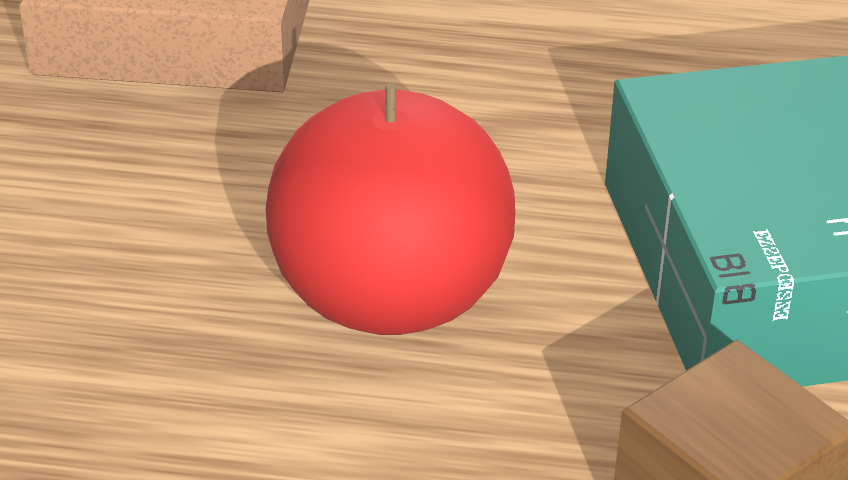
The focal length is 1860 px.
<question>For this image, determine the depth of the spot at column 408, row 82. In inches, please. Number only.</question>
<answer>22.5</answer>
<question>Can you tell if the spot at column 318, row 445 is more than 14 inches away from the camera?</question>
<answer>Yes.</answer>
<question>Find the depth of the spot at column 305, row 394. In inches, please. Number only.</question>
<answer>18.4</answer>
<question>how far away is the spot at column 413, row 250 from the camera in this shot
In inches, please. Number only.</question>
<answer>17.6</answer>
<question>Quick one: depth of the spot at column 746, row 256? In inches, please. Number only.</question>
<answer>17.8</answer>
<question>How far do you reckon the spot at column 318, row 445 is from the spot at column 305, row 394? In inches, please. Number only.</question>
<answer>0.7</answer>
